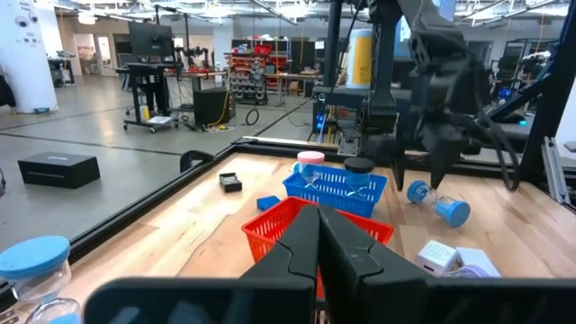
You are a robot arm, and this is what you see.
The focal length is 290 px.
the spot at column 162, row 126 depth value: 4.39 meters
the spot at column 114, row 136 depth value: 3.89 meters
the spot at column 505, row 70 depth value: 4.16 meters
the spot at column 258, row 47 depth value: 4.83 meters
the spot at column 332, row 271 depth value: 0.08 meters
